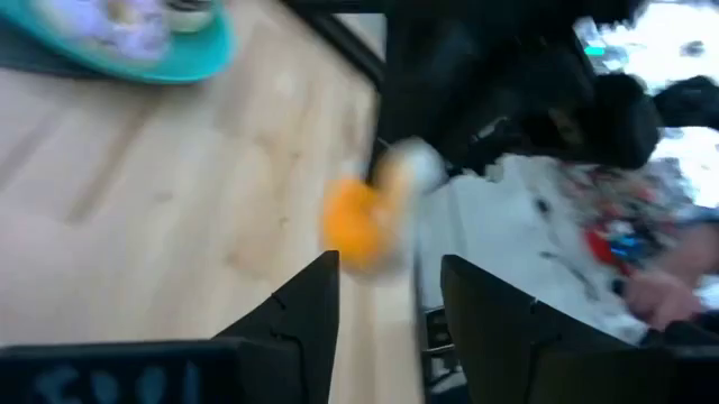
A mislabeled point sits on the white-lilac donut at x=128, y=27 although it was supposed to mark the orange mini donut at x=362, y=225. Is the mistake an offset to the left or right?
[A] right
[B] left
B
A person faces the camera. To push the white-lilac donut at x=128, y=27 toward the orange mini donut at x=362, y=225, which way should they slide it, their right or left?
[A] right
[B] left
B
